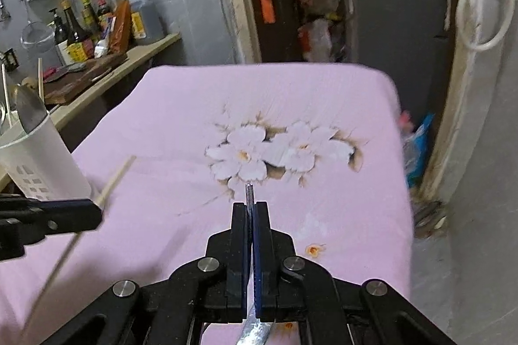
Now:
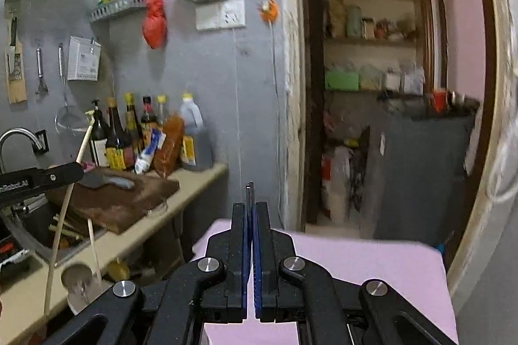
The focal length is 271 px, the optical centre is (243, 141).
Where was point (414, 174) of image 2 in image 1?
[389, 32]
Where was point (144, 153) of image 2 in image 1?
[101, 39]
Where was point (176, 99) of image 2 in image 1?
out of view
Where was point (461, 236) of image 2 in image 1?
[445, 97]
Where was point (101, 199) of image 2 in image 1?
[58, 85]
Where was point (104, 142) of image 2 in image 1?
[66, 42]
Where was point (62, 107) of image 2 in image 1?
[26, 25]
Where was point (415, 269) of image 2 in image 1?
[348, 87]
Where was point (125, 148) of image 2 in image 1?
[84, 41]
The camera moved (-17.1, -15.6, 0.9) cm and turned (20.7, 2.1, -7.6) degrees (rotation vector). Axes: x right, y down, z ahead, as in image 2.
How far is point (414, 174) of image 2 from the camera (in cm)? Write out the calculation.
Match in image 1: (389, 32)
Lens distortion: too large to triangulate
Depth ≈ 103.6 cm
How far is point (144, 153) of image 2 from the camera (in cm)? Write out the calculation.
Match in image 1: (101, 39)
Lens distortion: too large to triangulate
Depth ≈ 88.2 cm
